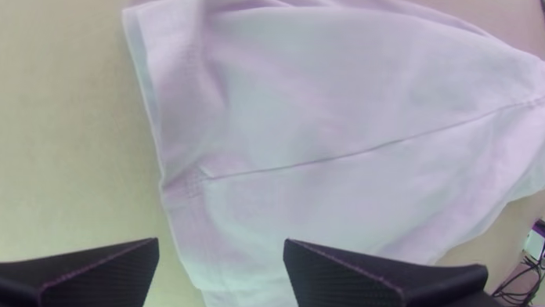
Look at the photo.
Q1. Okay, point (172, 251) versus point (421, 135): which one's closer to the camera?
A. point (172, 251)
B. point (421, 135)
A1. A

Q2. Okay, point (323, 227) versus point (175, 205): which one's closer to the camera?
A. point (175, 205)
B. point (323, 227)
A2. A

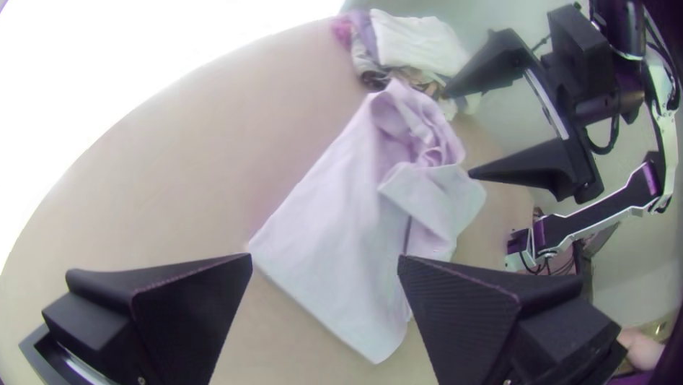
Q3. Okay, point (443, 67) versus point (492, 87): which one's closer to the camera?
A. point (443, 67)
B. point (492, 87)
A3. B

